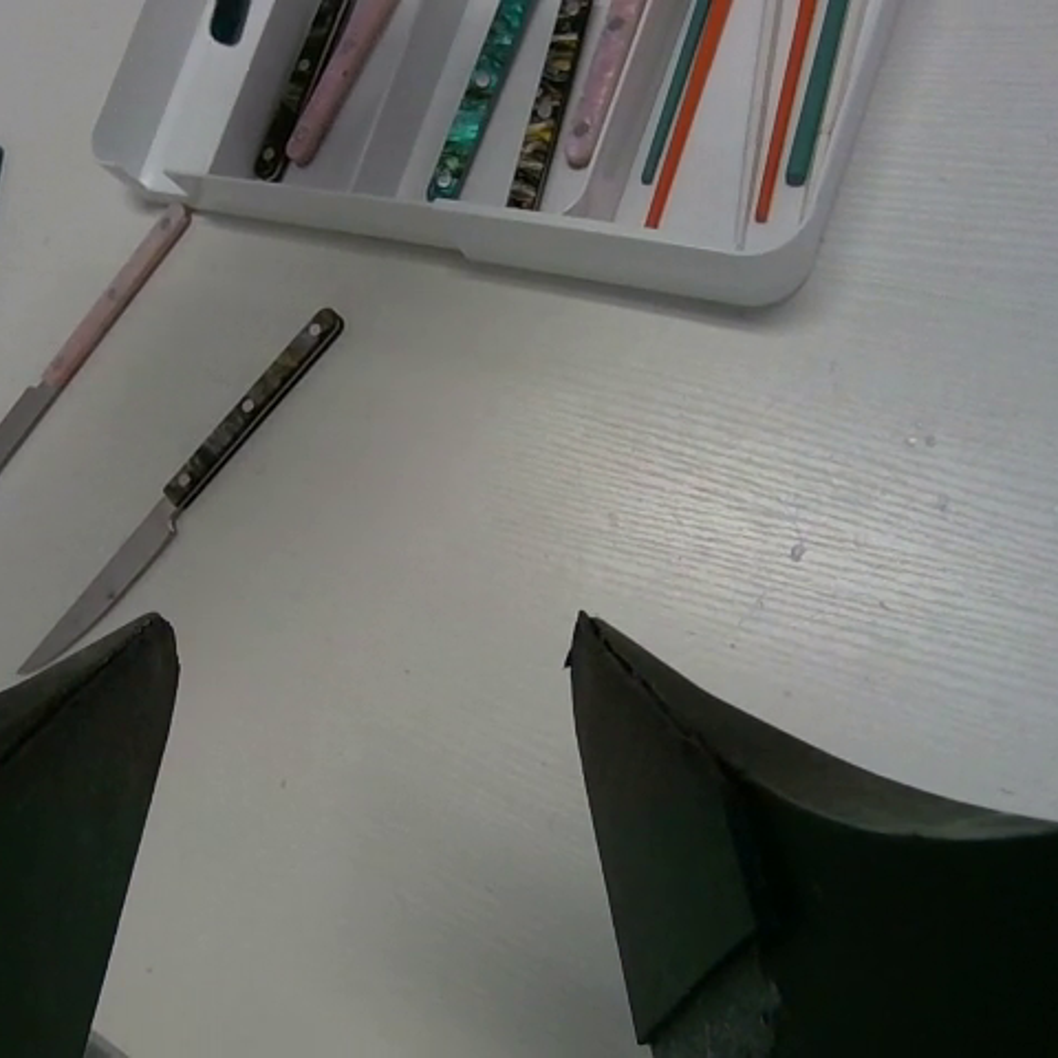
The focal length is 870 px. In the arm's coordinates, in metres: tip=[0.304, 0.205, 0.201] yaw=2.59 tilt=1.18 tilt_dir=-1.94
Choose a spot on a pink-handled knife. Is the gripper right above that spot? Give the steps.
Pink-handled knife: at (342, 67)
Going straight down, the gripper lands at: (598, 705)
Gap right in the image ≈ -0.100 m
Gap up in the image ≈ 0.296 m
Image right, in the arm's axes = (cos(yaw), sin(yaw)) = (cos(2.59), sin(2.59)) = (-0.852, 0.524)
Image up, in the arm's axes = (-sin(yaw), cos(yaw)) = (-0.524, -0.852)
Move = gap right · image right + gap up · image up = -0.100 · (-0.852, 0.524) + 0.296 · (-0.524, -0.852) = (-0.070, -0.305) m
Target = tip + move = (0.304, 0.205) + (-0.070, -0.305) = (0.234, -0.100) m
Length of the move = √((-0.070)² + (-0.305)²) = 0.313 m
Lined up (within 0.02 m)? 0.313 ≥ 0.02, so no
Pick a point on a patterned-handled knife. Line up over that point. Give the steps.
Patterned-handled knife: at (292, 364)
Going straight down, the gripper lands at: (598, 705)
Gap right in the image ≈ -0.127 m
Gap up in the image ≈ 0.152 m
Image right, in the arm's axes = (cos(yaw), sin(yaw)) = (cos(2.59), sin(2.59)) = (-0.852, 0.524)
Image up, in the arm's axes = (-sin(yaw), cos(yaw)) = (-0.524, -0.852)
Move = gap right · image right + gap up · image up = -0.127 · (-0.852, 0.524) + 0.152 · (-0.524, -0.852) = (0.029, -0.196) m
Target = tip + move = (0.304, 0.205) + (0.029, -0.196) = (0.333, 0.009) m
Length of the move = √(0.029² + (-0.196)²) = 0.198 m
Lined up before moving (within 0.02 m)? 0.198 ≥ 0.02, so no
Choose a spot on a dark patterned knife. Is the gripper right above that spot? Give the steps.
Dark patterned knife: at (278, 137)
Going straight down, the gripper lands at: (598, 705)
Gap right in the image ≈ -0.136 m
Gap up in the image ≈ 0.270 m
Image right, in the arm's axes = (cos(yaw), sin(yaw)) = (cos(2.59), sin(2.59)) = (-0.852, 0.524)
Image up, in the arm's axes = (-sin(yaw), cos(yaw)) = (-0.524, -0.852)
Move = gap right · image right + gap up · image up = -0.136 · (-0.852, 0.524) + 0.270 · (-0.524, -0.852) = (-0.026, -0.301) m
Target = tip + move = (0.304, 0.205) + (-0.026, -0.301) = (0.278, -0.096) m
Length of the move = √((-0.026)² + (-0.301)²) = 0.302 m
Lined up (within 0.02 m)? 0.302 ≥ 0.02, so no
